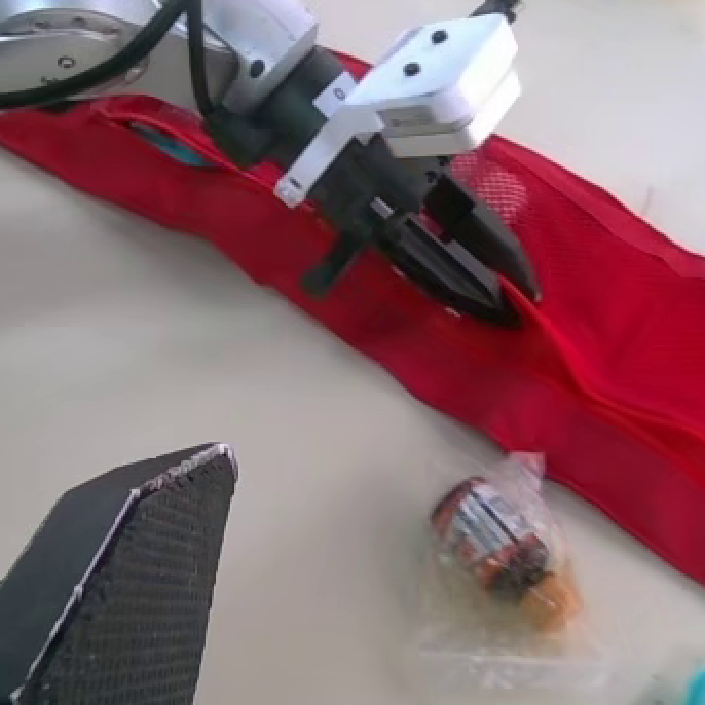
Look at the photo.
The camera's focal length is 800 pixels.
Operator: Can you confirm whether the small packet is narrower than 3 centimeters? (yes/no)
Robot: No.
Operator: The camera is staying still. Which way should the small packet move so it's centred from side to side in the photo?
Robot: Left.
